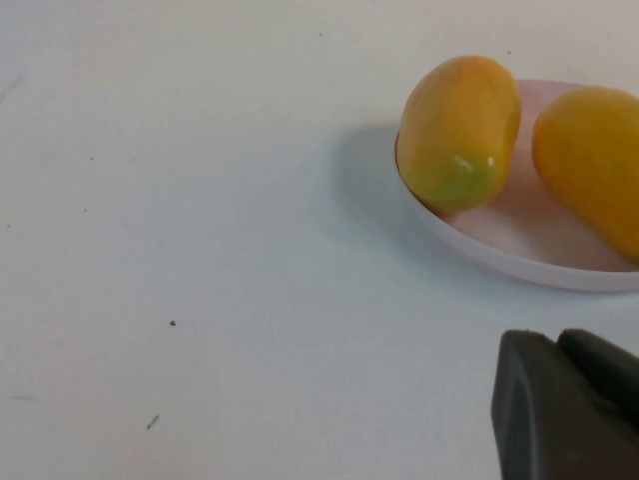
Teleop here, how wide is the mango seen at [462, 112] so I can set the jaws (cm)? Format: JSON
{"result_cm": 6}

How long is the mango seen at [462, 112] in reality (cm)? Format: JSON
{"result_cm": 9}

